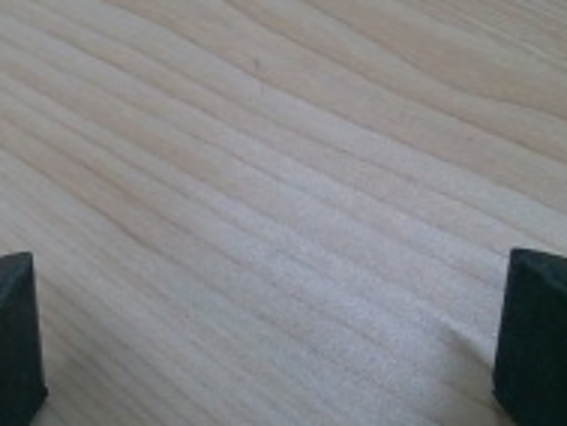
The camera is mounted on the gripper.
> Roughly how far is point x=154, y=331 from point x=484, y=148 in the actual scene?
A. 16.6 cm
B. 36.2 cm
C. 7.6 cm
C
> Roughly how far is point x=268, y=235 from point x=442, y=397 in the actual scene?
A. 6.8 cm
B. 4.1 cm
C. 2.4 cm
B
> Roughly how far is point x=376, y=130 from point x=193, y=298 in the actual scene?
A. 5.2 cm
B. 8.3 cm
C. 13.0 cm
D. 3.3 cm
A
> What's the distance from my viewpoint to point x=154, y=331?
A. 21.0 cm
B. 10.9 cm
B
